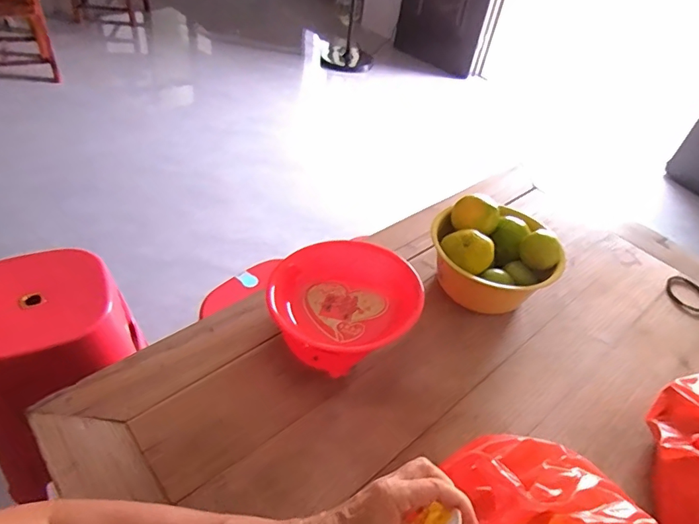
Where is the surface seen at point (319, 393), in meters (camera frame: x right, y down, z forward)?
(-0.037, 0.161, 0.566)

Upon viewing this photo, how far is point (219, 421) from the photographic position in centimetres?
53.2

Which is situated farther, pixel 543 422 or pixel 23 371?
pixel 23 371

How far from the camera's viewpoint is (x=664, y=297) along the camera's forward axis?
751 millimetres

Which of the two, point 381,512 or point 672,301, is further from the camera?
point 672,301

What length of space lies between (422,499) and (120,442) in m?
0.340

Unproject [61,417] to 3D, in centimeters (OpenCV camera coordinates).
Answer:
(-32.2, 17.5, 51.3)

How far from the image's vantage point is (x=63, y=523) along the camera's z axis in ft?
1.035

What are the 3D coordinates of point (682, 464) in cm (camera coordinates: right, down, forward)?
(33.2, 20.2, 46.9)

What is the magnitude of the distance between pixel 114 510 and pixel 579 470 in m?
0.408

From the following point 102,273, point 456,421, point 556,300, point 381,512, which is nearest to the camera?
point 381,512

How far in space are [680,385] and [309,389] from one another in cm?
42.8

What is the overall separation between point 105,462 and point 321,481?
22.9cm

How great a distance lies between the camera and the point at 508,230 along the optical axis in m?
0.697

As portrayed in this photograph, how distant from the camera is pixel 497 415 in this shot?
0.567 metres

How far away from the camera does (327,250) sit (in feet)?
2.137

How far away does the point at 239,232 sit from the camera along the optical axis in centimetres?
211.7

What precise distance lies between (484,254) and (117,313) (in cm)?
77.4

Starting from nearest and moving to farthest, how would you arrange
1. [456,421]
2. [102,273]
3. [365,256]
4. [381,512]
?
1. [381,512]
2. [456,421]
3. [365,256]
4. [102,273]

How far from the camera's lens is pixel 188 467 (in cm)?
48.8

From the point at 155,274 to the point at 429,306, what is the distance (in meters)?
1.522

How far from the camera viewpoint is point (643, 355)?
66.1 cm
